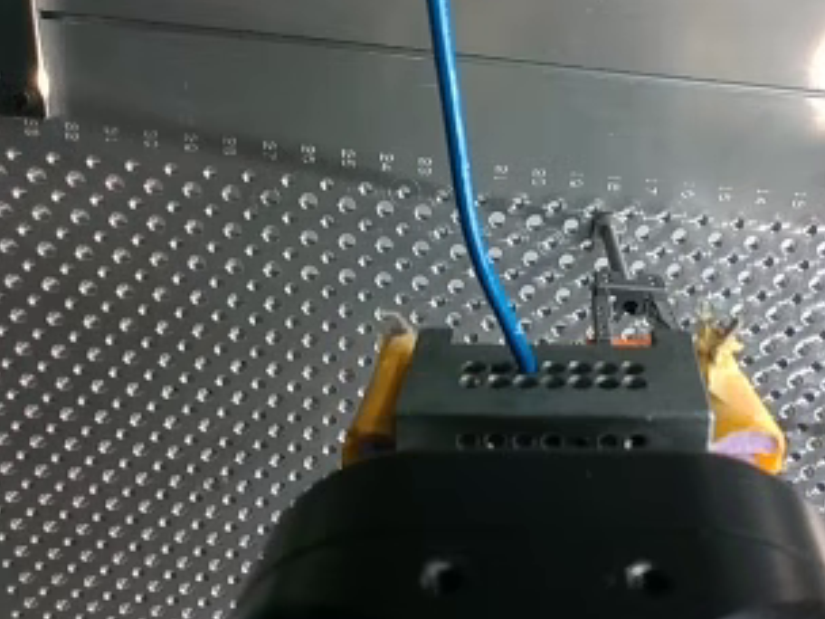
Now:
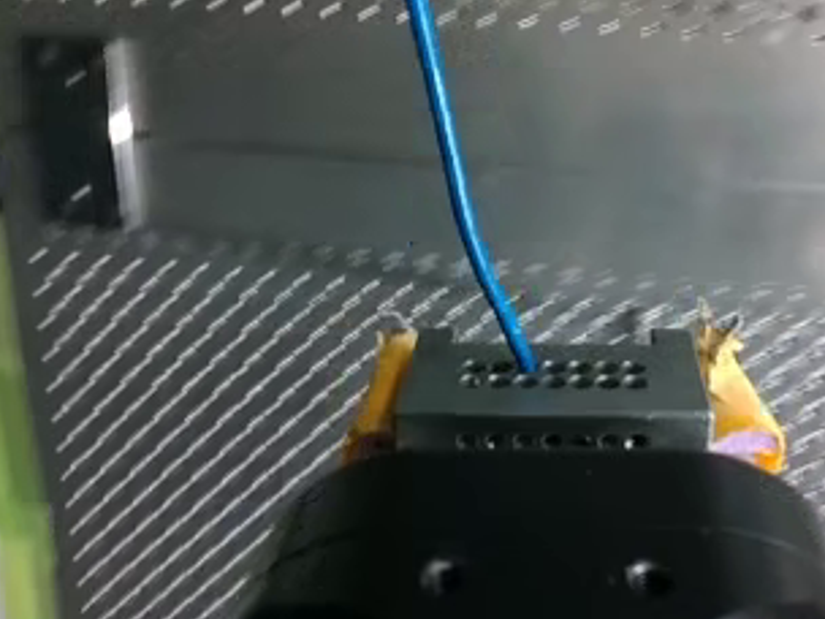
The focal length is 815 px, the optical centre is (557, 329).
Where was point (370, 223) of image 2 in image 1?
[323, 118]
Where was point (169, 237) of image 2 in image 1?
[91, 129]
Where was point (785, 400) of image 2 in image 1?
[749, 304]
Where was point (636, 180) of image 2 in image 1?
[607, 77]
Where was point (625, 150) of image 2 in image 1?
[597, 44]
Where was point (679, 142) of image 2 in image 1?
[652, 37]
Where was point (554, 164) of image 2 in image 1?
[524, 57]
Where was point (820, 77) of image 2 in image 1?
out of view
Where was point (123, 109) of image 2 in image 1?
out of view
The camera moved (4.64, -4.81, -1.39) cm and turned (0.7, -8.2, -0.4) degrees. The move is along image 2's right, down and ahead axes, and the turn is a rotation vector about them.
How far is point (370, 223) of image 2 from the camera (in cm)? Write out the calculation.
Same point in image 1: (323, 118)
Lens distortion: small
Corrected for the turn = (323, 118) rotated by (-0.7, 8.2, 0.4) degrees = (447, 134)
Parallax in y = 134 - 223 = -89 px
Pixels from centre = 134 - 329 = -195 px
Depth = (focal length × move down - pixels from centre × move ahead) / parallax = (815 × (-4.81) - (-195) × (-1.39)) / (-89) = (-3920.15 - 271.05) / (-89) = -4191.2 / (-89) = 47.1 cm
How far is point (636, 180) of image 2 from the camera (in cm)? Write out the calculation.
Same point in image 1: (607, 77)
Lens distortion: small
Corrected for the turn = (607, 77) rotated by (-0.7, 8.2, 0.4) degrees = (727, 84)
Parallax in y = 84 - 180 = -96 px
Pixels from centre = 84 - 329 = -245 px
Depth = (focal length × move down - pixels from centre × move ahead) / parallax = (815 × (-4.81) - (-245) × (-1.39)) / (-96) = (-3920.15 - 340.55) / (-96) = -4260.7 / (-96) = 44.4 cm
